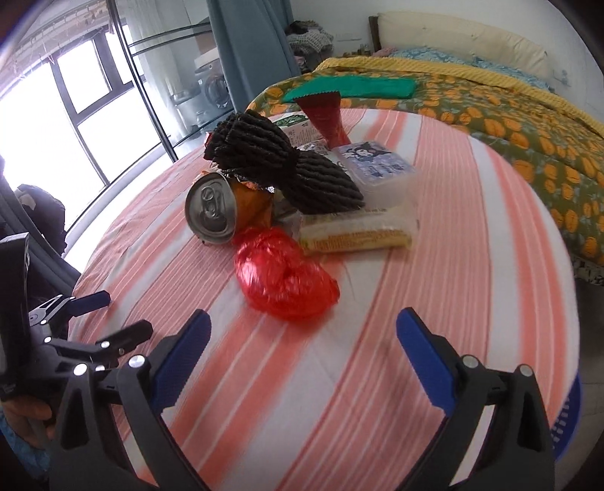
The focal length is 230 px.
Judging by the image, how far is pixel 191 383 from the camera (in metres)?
0.126

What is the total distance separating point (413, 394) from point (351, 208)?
0.132 meters

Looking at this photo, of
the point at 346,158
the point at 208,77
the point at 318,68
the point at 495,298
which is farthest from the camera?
the point at 208,77

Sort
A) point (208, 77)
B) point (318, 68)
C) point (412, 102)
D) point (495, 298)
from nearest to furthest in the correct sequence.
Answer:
1. point (495, 298)
2. point (412, 102)
3. point (318, 68)
4. point (208, 77)

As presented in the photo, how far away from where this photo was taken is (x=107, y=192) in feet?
6.744

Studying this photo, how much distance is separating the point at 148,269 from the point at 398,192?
0.845 feet

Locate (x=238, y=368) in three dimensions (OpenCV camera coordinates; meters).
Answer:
(-0.040, 0.074, 0.130)

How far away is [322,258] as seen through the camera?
0.574ft

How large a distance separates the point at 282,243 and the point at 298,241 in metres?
0.027

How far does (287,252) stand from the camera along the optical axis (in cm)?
14.3

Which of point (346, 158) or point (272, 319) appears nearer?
point (272, 319)

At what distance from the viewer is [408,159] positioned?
247 millimetres

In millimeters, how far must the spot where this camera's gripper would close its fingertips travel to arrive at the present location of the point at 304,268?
27

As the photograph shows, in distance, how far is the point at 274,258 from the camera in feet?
0.458

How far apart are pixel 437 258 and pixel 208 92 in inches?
109.74

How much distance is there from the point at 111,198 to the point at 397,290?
319.8 cm

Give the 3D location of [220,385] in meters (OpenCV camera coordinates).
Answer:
(-0.051, 0.085, 0.123)

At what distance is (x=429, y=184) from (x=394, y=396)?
20.0 centimetres

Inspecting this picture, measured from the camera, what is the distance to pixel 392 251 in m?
0.165

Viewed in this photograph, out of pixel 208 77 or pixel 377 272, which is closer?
pixel 377 272

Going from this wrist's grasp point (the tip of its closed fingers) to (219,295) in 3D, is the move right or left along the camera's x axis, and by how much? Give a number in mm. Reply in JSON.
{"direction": "left", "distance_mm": 65}

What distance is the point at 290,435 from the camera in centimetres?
9.7

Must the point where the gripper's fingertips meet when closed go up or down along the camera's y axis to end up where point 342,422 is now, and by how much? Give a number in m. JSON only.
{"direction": "down", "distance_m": 0.055}

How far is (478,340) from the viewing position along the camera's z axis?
0.344 ft

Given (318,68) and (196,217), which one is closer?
(196,217)

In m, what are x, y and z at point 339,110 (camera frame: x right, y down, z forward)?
(0.035, -0.128, 0.182)

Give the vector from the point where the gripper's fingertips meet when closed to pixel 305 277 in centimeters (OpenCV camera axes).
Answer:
(0.1, -2.2, 0.1)
